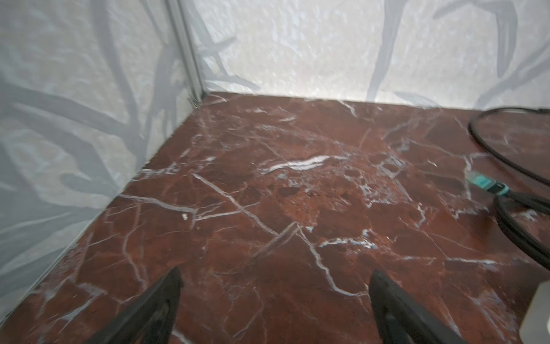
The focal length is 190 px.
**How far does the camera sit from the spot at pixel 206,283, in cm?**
17.1cm.

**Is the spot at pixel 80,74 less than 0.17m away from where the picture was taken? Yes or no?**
No.

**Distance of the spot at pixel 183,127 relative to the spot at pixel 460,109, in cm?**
50.4cm.

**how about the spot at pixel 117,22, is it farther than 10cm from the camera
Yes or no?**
Yes.

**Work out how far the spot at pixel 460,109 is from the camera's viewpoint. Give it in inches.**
14.0in.

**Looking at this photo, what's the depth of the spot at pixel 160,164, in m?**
0.274m.

